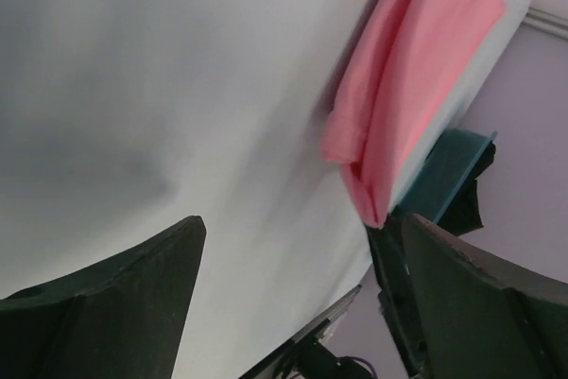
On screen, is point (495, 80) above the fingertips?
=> Yes.
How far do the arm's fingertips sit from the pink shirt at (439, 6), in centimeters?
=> 16.4 centimeters.
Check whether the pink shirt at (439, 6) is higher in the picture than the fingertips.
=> Yes.
